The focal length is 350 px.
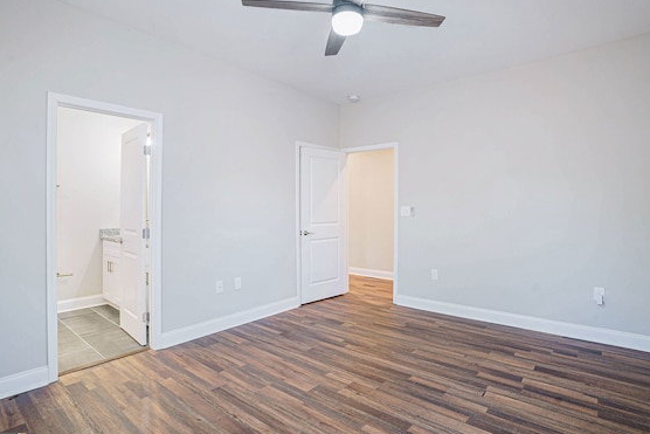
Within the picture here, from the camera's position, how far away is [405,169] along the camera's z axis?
458 cm

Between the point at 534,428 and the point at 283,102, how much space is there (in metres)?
3.94

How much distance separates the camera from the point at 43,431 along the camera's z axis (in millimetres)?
2086

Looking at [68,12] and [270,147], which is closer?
[68,12]

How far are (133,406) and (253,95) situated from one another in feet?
10.3

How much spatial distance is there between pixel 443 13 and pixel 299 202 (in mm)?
2717

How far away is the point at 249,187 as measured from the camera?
4.01 m

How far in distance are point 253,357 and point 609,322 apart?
130 inches

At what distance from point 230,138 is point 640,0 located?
12.1 feet

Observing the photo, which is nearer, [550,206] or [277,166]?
[550,206]

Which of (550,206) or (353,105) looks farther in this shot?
(353,105)

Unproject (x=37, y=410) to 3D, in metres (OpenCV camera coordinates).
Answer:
(-1.82, 1.22, 2.29)

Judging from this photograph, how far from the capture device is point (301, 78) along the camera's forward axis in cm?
413

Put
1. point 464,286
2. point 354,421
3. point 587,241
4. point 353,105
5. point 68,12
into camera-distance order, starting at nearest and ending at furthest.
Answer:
point 354,421
point 68,12
point 587,241
point 464,286
point 353,105

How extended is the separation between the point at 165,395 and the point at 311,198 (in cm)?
289

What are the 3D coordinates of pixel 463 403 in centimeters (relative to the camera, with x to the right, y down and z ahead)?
(91, 122, 230)

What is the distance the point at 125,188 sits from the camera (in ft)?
12.1

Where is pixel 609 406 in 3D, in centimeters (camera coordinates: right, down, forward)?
(184, 122, 223)

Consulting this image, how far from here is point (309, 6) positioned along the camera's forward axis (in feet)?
6.96

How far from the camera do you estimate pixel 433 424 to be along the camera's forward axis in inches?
81.9

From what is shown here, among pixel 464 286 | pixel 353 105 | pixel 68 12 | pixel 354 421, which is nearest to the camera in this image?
pixel 354 421

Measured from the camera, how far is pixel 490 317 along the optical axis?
3912mm

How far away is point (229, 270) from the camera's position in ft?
12.5
